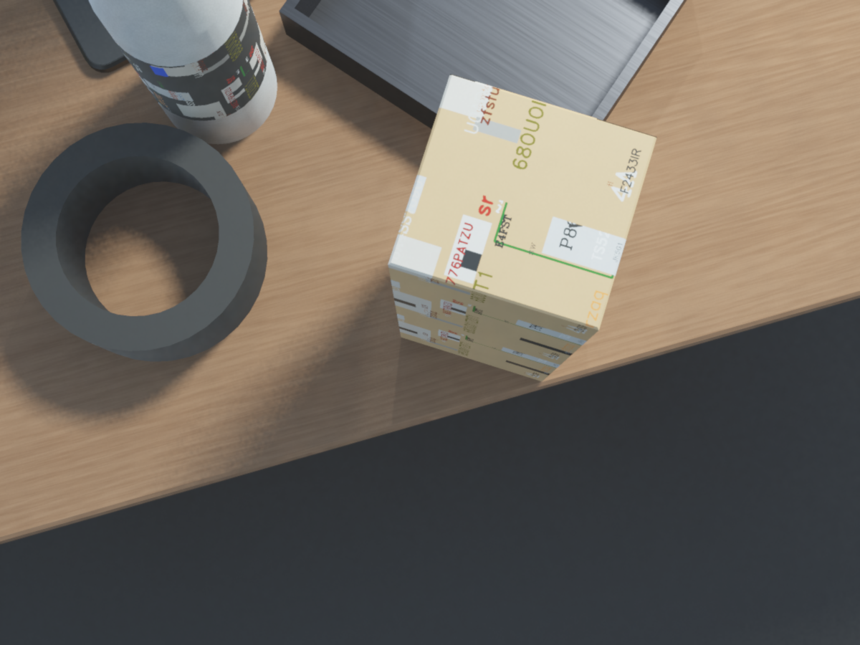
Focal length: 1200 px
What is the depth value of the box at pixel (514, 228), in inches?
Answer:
15.8 in
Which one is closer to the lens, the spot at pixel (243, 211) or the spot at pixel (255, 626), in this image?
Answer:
The spot at pixel (243, 211)
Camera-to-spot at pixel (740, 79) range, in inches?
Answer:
24.3 in
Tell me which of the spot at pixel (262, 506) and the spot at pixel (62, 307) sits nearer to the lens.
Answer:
The spot at pixel (62, 307)
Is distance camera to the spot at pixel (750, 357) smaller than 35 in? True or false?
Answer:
False
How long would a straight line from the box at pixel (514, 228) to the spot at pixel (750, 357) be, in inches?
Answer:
43.0 in
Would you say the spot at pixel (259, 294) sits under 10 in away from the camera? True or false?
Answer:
False
